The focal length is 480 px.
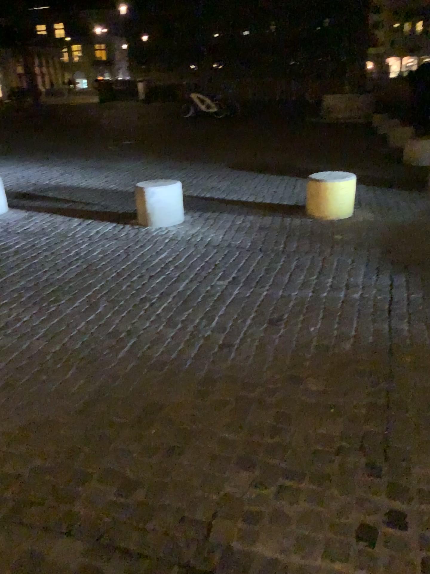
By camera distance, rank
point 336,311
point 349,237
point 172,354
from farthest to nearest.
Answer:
point 349,237
point 336,311
point 172,354

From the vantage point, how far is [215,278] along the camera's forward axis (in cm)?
367

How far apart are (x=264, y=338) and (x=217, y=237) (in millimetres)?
2104

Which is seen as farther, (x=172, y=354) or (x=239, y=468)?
(x=172, y=354)

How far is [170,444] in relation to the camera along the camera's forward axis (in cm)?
201

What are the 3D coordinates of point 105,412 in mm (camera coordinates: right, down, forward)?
(-505, 611, 2207)

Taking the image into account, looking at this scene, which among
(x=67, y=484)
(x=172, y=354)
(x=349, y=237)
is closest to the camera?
(x=67, y=484)

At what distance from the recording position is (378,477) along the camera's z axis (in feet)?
5.90

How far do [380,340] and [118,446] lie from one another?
1.57 meters

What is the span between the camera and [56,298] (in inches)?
134

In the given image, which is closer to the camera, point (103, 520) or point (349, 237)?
point (103, 520)

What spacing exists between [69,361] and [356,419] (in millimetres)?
1525

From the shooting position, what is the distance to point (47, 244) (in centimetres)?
461

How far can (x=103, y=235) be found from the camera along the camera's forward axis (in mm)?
4895

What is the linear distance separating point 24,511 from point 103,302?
1716 millimetres

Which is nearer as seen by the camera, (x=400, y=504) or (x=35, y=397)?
(x=400, y=504)

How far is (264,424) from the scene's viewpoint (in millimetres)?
2100

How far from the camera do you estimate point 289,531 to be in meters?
1.61

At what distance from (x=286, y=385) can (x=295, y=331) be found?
55 cm

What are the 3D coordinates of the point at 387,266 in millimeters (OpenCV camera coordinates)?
(1389, -111, 3809)

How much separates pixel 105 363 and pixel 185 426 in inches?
27.5

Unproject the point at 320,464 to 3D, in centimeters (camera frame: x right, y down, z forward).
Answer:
(42, 72, 187)

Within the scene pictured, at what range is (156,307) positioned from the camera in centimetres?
321
